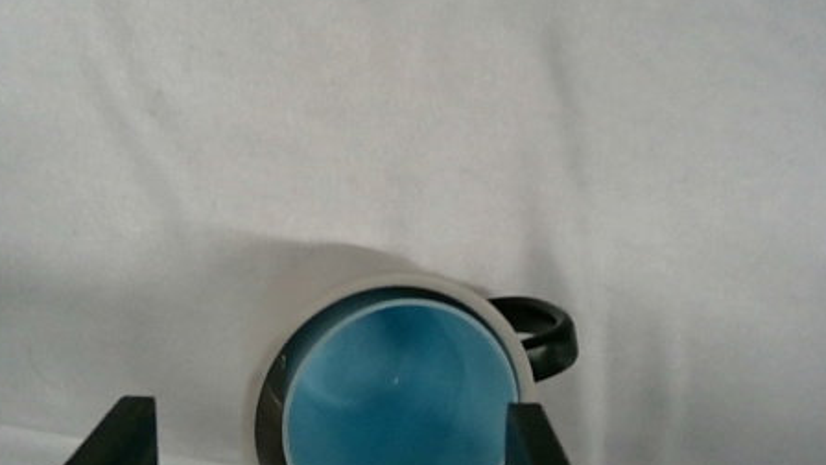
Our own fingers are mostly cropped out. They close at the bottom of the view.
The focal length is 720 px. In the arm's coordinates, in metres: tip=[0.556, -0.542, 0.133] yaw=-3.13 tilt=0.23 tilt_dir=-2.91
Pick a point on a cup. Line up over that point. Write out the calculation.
Cup: at (389, 373)
Where the gripper would land: (307, 385)
Offset right in the picture ~ 0.037 m
Offset up in the picture ~ -0.015 m
Picture right, in the arm's axes = (cos(yaw), sin(yaw)) = (cos(-3.13), sin(-3.13)) = (-1.000, -0.012)
Picture up, in the arm's axes = (-sin(yaw), cos(yaw)) = (0.012, -1.000)
Move = offset right * picture right + offset up * picture up = 0.037 * (-1.000, -0.012) + (-0.015) * (0.012, -1.000) = (-0.037, 0.015) m
Goal = tip + move = (0.556, -0.542) + (-0.037, 0.015) = (0.519, -0.527) m
Length of the move = sqrt((-0.037)**2 + 0.015**2) = 0.040 m
Lined up before the move (within 0.02 m)? 0.040 >= 0.02, so no
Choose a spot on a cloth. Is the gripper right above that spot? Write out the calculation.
Cloth: at (159, 10)
Where the gripper would land: (307, 385)
Offset right in the picture ~ -0.043 m
Offset up in the picture ~ 0.123 m
Picture right, in the arm's axes = (cos(yaw), sin(yaw)) = (cos(-3.13), sin(-3.13)) = (-1.000, -0.012)
Picture up, in the arm's axes = (-sin(yaw), cos(yaw)) = (0.012, -1.000)
Move = offset right * picture right + offset up * picture up = -0.043 * (-1.000, -0.012) + 0.123 * (0.012, -1.000) = (0.044, -0.122) m
Goal = tip + move = (0.556, -0.542) + (0.044, -0.122) = (0.600, -0.664) m
Length of the move = sqrt(0.044**2 + (-0.122)**2) = 0.130 m
Lined up (within 0.02 m)? 0.130 >= 0.02, so no
